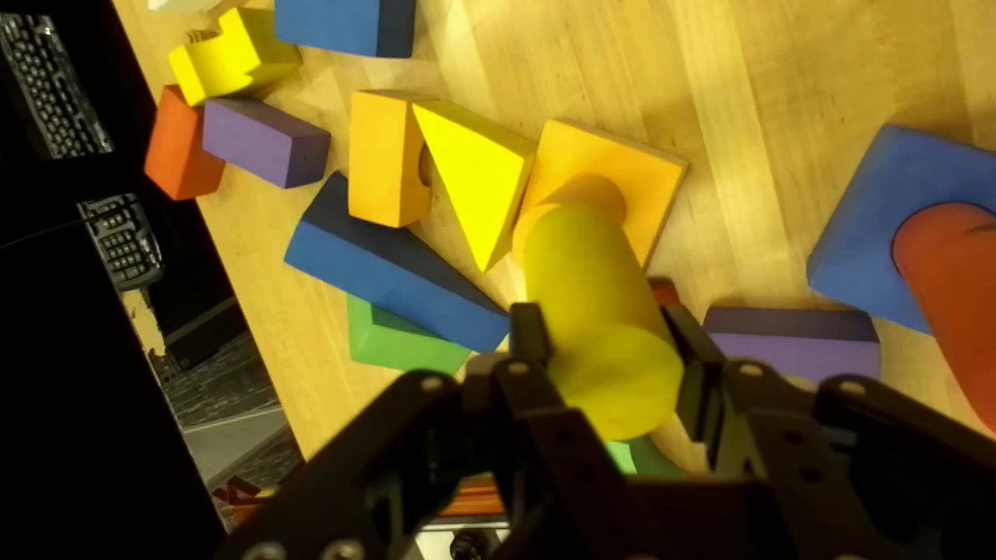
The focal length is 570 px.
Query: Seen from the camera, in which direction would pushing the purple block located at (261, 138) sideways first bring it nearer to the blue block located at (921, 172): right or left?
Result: right
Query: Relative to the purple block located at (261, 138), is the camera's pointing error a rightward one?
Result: yes
